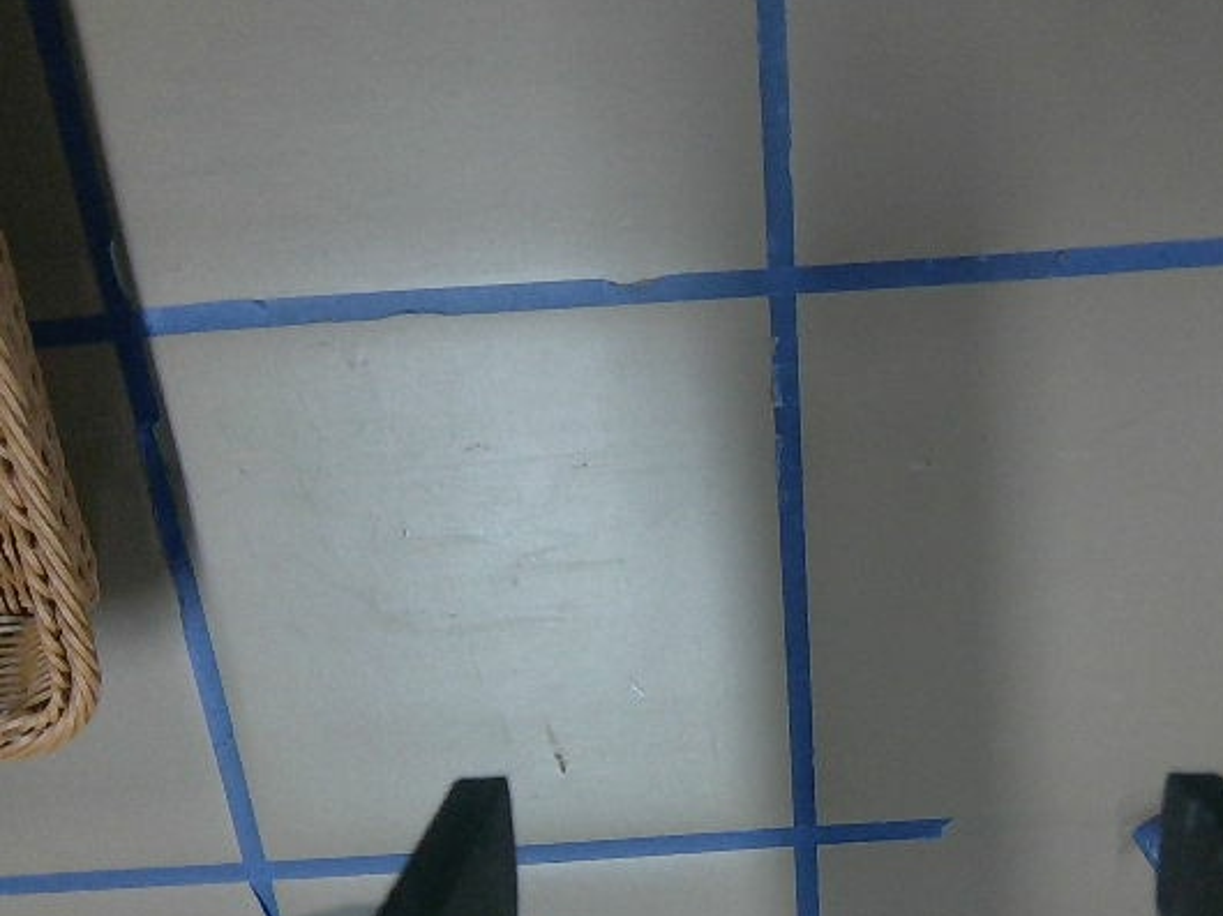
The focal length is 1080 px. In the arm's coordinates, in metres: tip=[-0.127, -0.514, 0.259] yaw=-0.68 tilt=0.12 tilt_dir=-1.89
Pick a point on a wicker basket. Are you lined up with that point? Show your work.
Wicker basket: at (49, 564)
Where the gripper would land: (771, 420)
Error right in the picture ≈ -0.235 m
Error up in the picture ≈ -0.026 m
Picture right, in the arm's axes = (cos(yaw), sin(yaw)) = (cos(-0.68), sin(-0.68)) = (0.778, -0.629)
Picture up, in the arm's axes = (-sin(yaw), cos(yaw)) = (0.629, 0.778)
Move = error right × picture right + error up × picture up = -0.235 × (0.778, -0.629) + (-0.026) × (0.629, 0.778) = (-0.199, 0.128) m
Target = tip + move = (-0.127, -0.514) + (-0.199, 0.128) = (-0.326, -0.386) m
Length of the move = √((-0.199)² + 0.128²) = 0.237 m
Lined up (within 0.02 m)? 0.237 ≥ 0.02, so no
